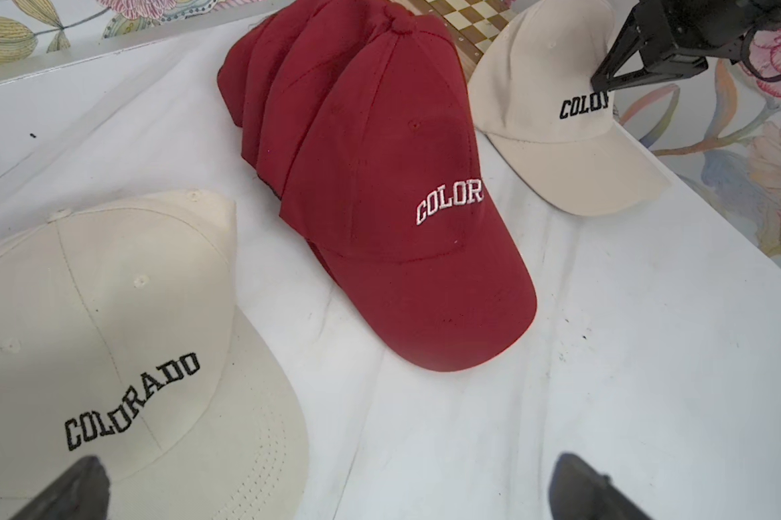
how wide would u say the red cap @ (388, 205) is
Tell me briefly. 13.1 cm or so.
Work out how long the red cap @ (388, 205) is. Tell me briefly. Approximately 20.9 cm.
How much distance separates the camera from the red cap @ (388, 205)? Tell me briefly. Depth: 30.5 cm.
